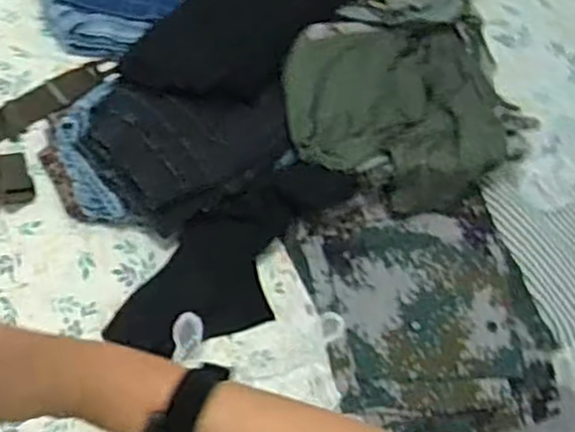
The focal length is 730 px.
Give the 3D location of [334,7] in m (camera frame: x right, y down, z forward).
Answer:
(0.075, -0.343, 1.201)

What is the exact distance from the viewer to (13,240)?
0.981m

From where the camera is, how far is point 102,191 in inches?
38.66

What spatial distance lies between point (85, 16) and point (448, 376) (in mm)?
757

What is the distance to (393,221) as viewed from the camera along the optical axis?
3.600ft

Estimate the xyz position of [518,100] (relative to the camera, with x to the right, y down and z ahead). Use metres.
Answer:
(0.362, -0.186, 1.221)

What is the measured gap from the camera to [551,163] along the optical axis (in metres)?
1.223

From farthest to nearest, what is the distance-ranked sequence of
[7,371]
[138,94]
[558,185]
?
[558,185], [138,94], [7,371]

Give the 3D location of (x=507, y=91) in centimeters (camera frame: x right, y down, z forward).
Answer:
(34.8, -20.2, 122.7)

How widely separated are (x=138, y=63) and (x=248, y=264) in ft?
1.120

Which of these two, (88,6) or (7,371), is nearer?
(7,371)

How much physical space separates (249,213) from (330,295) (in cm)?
16.2

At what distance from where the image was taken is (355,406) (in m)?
0.985

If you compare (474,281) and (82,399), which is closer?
(82,399)

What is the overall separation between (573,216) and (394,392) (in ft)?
1.514

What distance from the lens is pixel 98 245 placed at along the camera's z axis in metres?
1.007

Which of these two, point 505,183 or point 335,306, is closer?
point 335,306

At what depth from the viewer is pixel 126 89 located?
1015 millimetres

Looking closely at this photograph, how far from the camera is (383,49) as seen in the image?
3.716 feet

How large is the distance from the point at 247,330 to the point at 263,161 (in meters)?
0.241

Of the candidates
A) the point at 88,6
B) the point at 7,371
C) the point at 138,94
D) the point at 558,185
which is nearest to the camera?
the point at 7,371

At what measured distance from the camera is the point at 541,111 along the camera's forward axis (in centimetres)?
121.9

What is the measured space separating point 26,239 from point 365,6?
65.9 cm
